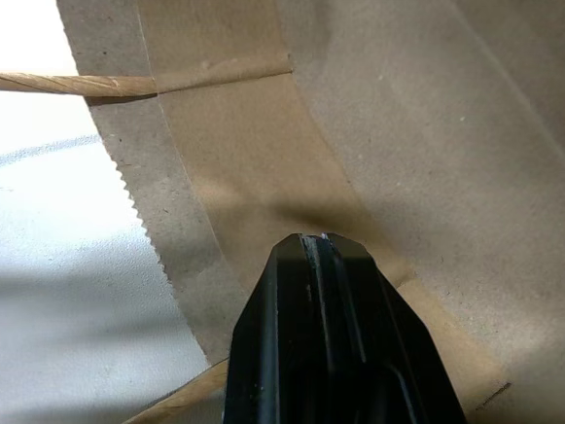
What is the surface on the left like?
It is a plain white surface, brightly lit in places with some soft shadows.
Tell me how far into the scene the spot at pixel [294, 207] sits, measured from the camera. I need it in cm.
10.9 cm
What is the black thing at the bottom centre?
It looks like the tip of the robot's or hand-held device's own gripper.
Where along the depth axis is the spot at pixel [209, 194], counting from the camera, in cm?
10.5 cm
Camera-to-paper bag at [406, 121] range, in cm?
11.9 cm
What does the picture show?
A close-up of a brown paper bag with a twisted paper handle, with a black gripper in front of it and a white surface on the left.
